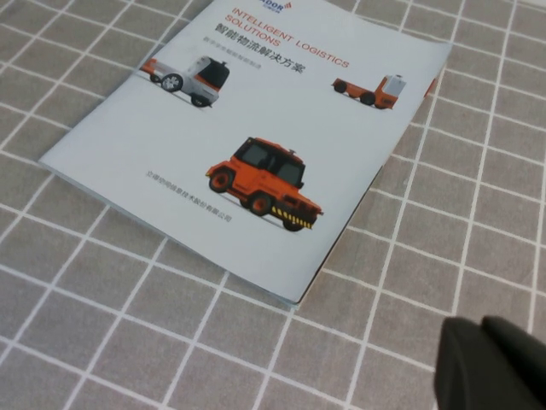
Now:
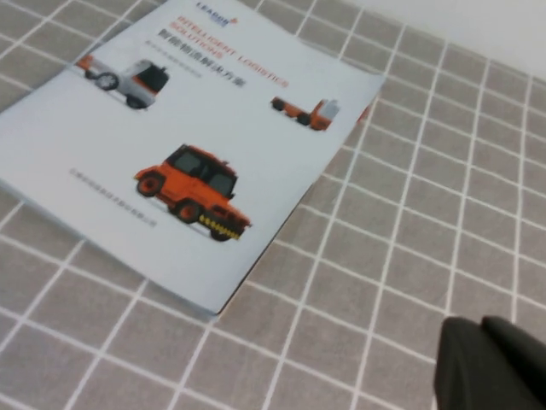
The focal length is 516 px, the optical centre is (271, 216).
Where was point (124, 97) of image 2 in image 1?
[189, 97]
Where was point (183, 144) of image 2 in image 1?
[250, 137]
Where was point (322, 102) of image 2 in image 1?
[385, 78]
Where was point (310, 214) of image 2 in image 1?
[381, 198]
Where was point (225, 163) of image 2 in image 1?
[292, 152]
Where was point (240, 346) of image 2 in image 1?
[321, 333]
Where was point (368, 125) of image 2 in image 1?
[437, 99]
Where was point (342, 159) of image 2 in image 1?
[411, 137]
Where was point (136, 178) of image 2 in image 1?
[208, 174]
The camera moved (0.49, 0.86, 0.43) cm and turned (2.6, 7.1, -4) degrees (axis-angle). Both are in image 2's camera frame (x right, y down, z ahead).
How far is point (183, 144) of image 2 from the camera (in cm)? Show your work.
Match in image 1: (250, 137)
Lens distortion: small
Corrected for the turn = (250, 137) rotated by (-2.6, -7.1, 4) degrees = (190, 156)
Disparity in y = 156 − 144 = 12 px
Pixels from centre = 156 − 216 = -60 px
Depth = (focal length × move down − pixels from centre × move ahead) / disparity = (516 × 0.86 − (-60) × 0.43) / 12 = (443.76 − (-25.8)) / 12 = 469.56 / 12 = 39.1 cm
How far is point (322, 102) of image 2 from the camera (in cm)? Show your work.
Match in image 1: (385, 78)
Lens distortion: small
Corrected for the turn = (385, 78) rotated by (-2.6, -7.1, 4) degrees = (327, 111)
Disparity in y = 111 − 102 = 9 px, too small to triangulate
Estimated depth ≈ 46.4 cm
